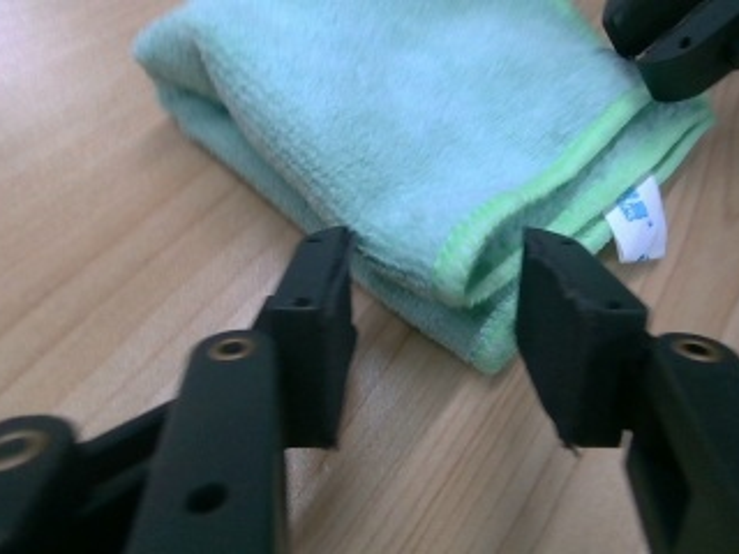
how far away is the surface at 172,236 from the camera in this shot roughly 13.4 cm
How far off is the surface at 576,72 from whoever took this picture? roughly 13.9 cm
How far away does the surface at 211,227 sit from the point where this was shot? roughly 13.6 cm
